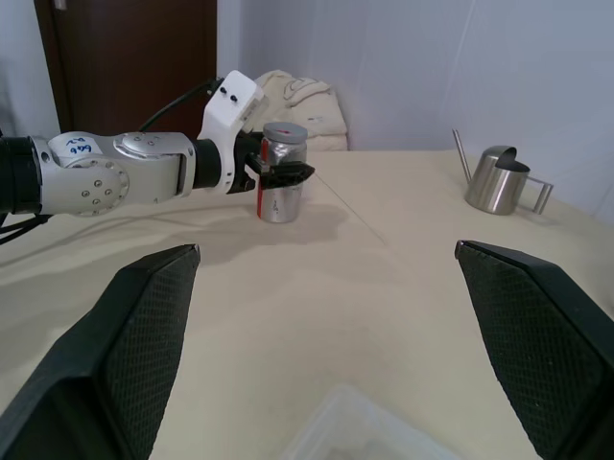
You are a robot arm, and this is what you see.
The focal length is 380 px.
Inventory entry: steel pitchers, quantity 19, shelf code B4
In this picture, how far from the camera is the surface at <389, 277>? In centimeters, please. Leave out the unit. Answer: 38.2
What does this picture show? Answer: A white and black robot arm is gripping a silver can on a pale tabletop, seen from between two black gripper fingers.
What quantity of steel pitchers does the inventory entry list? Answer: The entry lists 19 steel pitchers.
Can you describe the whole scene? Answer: A robot arm reaches in from the left over a cream-coloured table and holds a silver can with some red on it. A shiny metal pitcher stands on the right, and a folded beige cloth item lies at the back near a pale wall and a dark brown door. Two black gripper fingers frame the view, with part of a translucent plastic container at the bottom.
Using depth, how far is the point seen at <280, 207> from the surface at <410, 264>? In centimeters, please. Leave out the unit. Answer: 15.7
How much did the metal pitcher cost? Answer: Can't tell from the photo.
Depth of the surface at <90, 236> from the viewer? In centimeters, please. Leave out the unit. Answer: 37.6
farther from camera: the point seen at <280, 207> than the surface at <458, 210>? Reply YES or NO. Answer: NO
